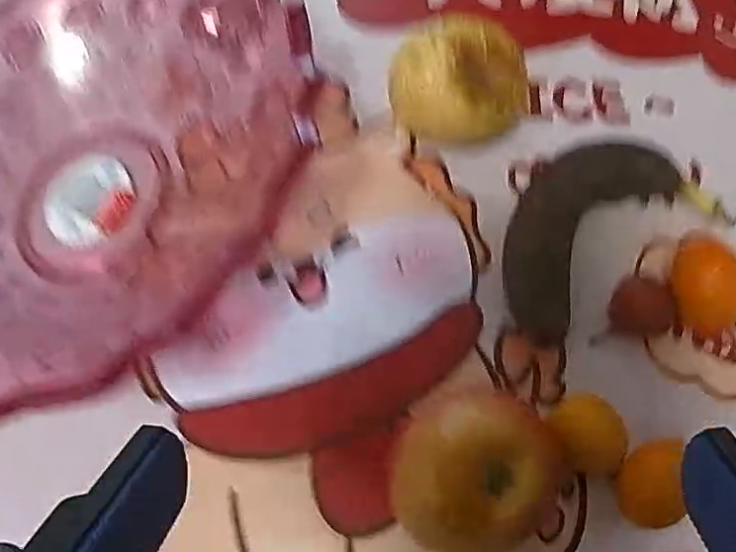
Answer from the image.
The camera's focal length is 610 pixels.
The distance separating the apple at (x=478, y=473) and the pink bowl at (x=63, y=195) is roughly 26.5 centimeters.
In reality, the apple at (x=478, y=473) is 6.3 centimeters wide.
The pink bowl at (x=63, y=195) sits 29.6 centimeters from the camera.
